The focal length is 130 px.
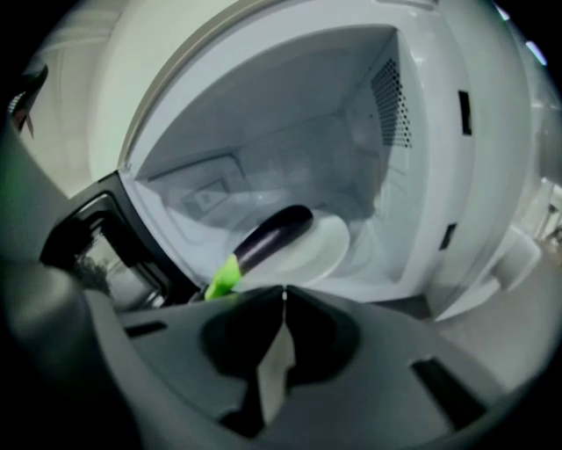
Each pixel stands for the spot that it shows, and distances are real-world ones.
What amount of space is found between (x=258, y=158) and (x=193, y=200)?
0.18 meters

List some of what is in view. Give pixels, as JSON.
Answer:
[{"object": "open door", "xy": [97, 242]}, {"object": "microwave", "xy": [421, 132]}, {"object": "eggplant", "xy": [271, 237]}, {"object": "plate", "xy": [332, 249]}]

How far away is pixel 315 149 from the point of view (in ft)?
0.89

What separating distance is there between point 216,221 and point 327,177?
0.893 feet

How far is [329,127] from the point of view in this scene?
0.23 m

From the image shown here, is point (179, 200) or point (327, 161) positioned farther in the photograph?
point (327, 161)

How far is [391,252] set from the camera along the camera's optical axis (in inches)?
4.08

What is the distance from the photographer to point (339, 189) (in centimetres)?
29.3

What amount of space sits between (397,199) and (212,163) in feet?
1.05

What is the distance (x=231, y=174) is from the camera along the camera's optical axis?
319mm

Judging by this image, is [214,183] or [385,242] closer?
[385,242]

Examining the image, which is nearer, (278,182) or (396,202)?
(396,202)

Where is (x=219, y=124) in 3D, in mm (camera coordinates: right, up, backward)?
(-94, 146, -161)

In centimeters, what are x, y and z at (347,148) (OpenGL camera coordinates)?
(13.6, 15.7, -24.4)

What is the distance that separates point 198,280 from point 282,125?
1.134 ft

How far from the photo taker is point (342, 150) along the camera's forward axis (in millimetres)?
254

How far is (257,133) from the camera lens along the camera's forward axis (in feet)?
0.82

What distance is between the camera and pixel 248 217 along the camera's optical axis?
1.037ft
